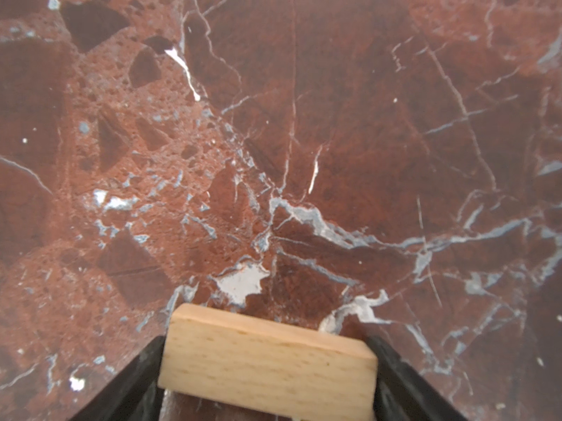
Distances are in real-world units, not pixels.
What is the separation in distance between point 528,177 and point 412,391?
0.101m

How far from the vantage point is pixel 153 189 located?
100mm

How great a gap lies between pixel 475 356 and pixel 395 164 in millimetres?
80

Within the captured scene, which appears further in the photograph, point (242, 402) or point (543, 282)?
point (543, 282)

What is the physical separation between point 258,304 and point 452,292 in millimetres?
81

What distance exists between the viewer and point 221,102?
0.344ft

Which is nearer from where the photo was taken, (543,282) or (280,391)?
(280,391)

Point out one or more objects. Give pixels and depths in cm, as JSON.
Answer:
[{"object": "pale bar", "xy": [264, 364], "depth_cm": 8.2}]

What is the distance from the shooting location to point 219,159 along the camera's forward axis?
0.103 m

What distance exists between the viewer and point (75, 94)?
0.332 ft

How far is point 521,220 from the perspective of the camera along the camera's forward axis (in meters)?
0.108

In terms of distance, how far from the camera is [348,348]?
8.7 centimetres

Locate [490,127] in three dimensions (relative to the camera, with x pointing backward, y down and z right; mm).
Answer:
(-111, -34, 91)

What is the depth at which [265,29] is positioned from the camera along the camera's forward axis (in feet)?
0.357

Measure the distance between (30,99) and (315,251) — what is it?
0.469 ft

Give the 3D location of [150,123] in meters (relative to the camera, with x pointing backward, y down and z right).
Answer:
(-0.102, -0.036, -0.059)

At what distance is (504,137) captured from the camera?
0.365ft
